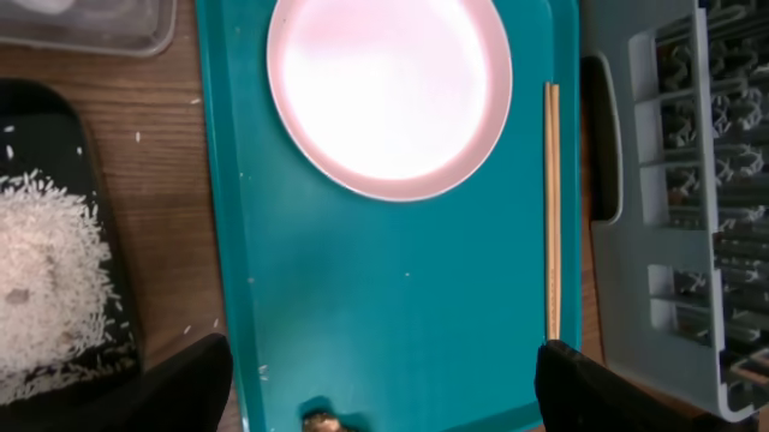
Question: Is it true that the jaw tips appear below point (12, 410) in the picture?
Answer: No

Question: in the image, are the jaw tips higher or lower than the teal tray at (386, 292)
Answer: Lower

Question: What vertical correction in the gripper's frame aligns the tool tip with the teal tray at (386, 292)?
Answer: Down by 11.8 centimetres

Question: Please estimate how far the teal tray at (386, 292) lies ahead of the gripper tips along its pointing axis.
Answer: About 18.2 centimetres

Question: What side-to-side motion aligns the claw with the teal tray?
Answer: Right by 0.1 centimetres

